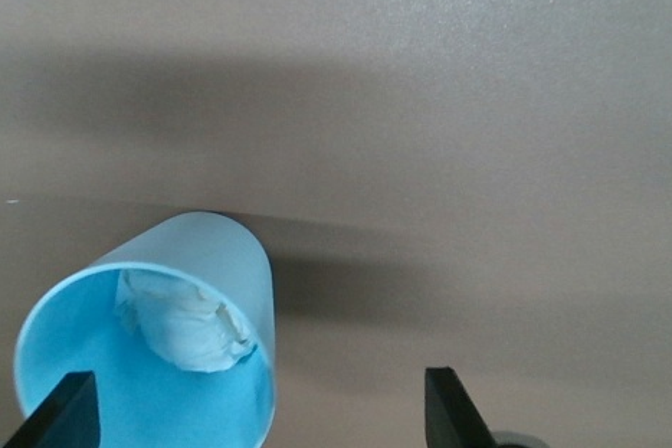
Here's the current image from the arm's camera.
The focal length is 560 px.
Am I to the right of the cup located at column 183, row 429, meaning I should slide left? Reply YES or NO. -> YES.
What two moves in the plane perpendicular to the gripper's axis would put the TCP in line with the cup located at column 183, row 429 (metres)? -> 0.029 metres left, 0.030 metres down.
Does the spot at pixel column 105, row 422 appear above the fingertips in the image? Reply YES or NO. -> NO.
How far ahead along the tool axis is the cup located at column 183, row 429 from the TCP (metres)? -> 0.021 metres.
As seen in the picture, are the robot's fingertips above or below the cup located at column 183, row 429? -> Above.
